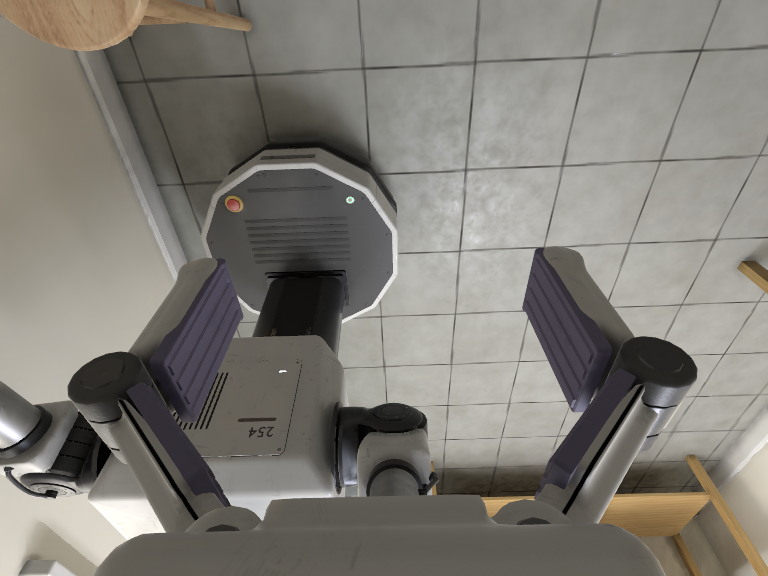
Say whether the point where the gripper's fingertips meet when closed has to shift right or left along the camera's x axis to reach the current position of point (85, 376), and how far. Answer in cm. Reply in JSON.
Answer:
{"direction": "left", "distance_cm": 6.4}

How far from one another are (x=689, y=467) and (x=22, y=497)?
9.932 ft

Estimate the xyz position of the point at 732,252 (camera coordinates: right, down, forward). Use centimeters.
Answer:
(126.0, -12.8, 148.7)

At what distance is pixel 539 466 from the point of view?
238.3cm

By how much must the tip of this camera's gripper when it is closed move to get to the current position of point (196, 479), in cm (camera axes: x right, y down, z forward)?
(-3.2, 3.6, -6.3)

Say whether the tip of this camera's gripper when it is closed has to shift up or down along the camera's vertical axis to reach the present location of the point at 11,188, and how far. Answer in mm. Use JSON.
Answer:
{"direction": "up", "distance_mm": 197}

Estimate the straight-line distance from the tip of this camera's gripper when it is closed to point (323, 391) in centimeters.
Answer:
54.3

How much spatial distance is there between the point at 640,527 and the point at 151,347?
3.086 m

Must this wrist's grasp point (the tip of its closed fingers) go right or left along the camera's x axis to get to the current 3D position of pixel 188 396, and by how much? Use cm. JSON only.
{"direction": "left", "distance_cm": 4.9}

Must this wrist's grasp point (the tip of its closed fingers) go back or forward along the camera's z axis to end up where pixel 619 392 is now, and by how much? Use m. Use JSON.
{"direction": "back", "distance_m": 0.053}

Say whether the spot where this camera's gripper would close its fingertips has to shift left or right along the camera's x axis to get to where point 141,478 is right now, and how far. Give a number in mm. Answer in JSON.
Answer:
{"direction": "left", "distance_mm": 46}

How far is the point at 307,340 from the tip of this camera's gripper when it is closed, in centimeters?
60.8

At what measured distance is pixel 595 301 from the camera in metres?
0.105

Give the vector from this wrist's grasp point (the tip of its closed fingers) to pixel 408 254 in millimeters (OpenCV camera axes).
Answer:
(89, -119, 1347)

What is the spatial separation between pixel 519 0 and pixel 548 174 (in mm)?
488

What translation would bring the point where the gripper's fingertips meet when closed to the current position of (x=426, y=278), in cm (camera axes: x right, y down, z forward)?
(16.1, -3.4, 141.3)

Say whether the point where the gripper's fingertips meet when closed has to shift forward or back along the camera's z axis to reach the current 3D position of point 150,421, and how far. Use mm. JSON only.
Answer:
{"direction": "back", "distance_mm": 54}

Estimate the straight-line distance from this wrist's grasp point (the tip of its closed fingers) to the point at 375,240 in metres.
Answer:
1.024

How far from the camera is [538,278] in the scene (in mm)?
127

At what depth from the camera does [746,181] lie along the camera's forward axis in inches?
51.99
